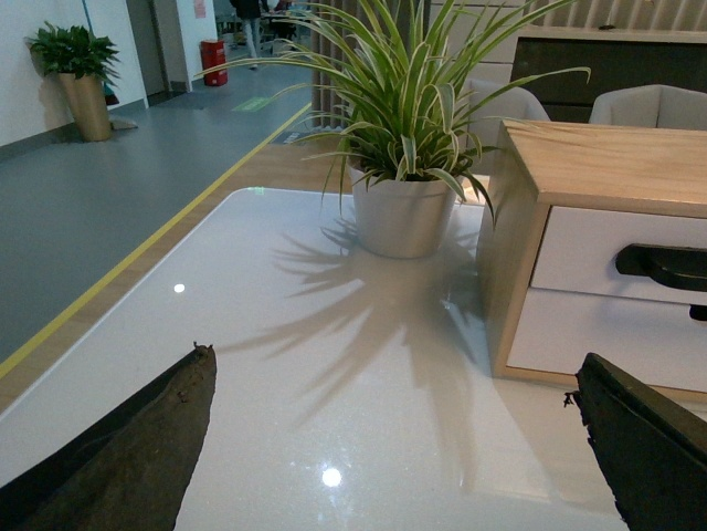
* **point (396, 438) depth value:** 40.3 centimeters
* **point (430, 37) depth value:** 55.9 centimeters
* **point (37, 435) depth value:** 39.8 centimeters
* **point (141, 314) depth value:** 55.1 centimeters
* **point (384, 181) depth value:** 58.7 centimeters
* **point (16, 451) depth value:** 38.4 centimeters
